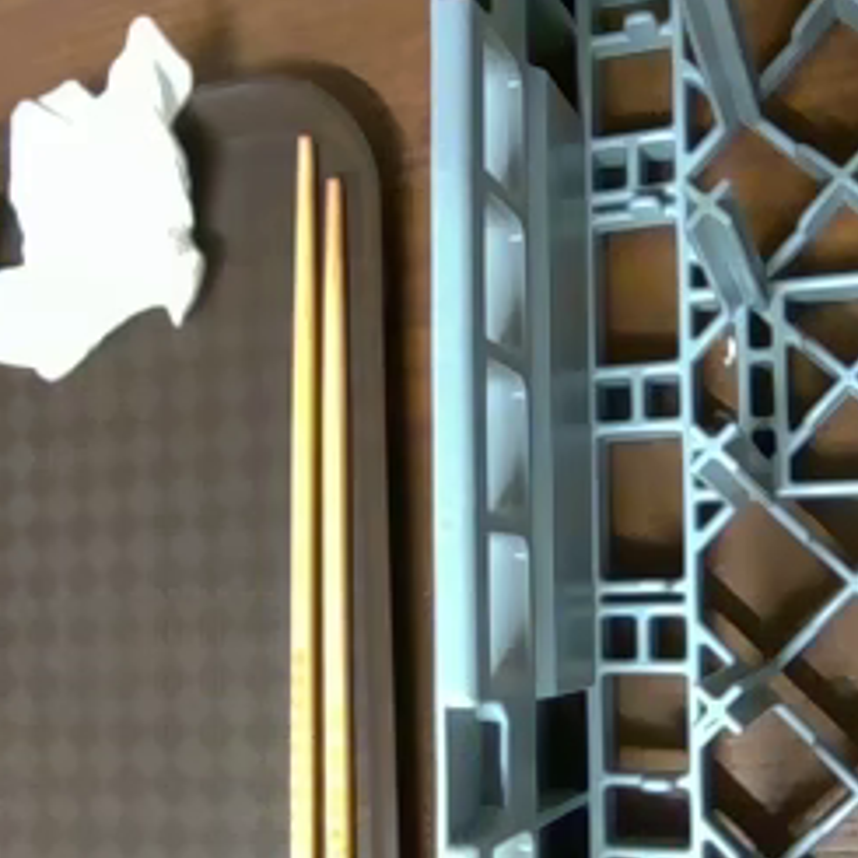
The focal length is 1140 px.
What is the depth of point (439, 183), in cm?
25.2
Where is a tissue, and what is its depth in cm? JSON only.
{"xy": [110, 267], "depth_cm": 38.0}
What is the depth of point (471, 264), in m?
0.250
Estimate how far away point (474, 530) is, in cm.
24.6
